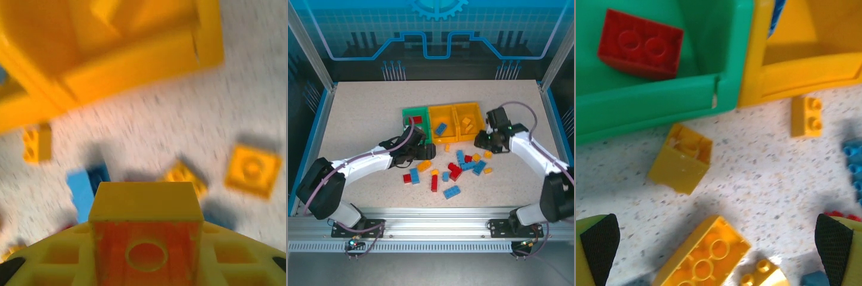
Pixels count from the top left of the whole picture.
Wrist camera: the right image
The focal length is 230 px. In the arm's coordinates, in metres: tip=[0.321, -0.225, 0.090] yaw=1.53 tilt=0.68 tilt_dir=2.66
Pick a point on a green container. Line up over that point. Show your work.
Green container: pixel (630, 101)
Where the gripper would land: (682, 204)
Offset right in the image: about -0.037 m
Offset up in the image: about 0.060 m
Image right, in the arm's axes = (cos(yaw), sin(yaw)) = (cos(1.53), sin(1.53)) = (0.041, 0.999)
Image up, in the arm's axes = (-sin(yaw), cos(yaw)) = (-0.999, 0.041)
Move = offset right * image right + offset up * image up = -0.037 * (0.041, 0.999) + 0.060 * (-0.999, 0.041) = (-0.061, -0.035) m
New position = tip + move = (0.321, -0.225) + (-0.061, -0.035) = (0.260, -0.260) m
Distance to move = sqrt((-0.061)^2 + (-0.035)^2) = 0.070 m
Lined up before the move (within 0.02 m)? 0.070 >= 0.02, so no
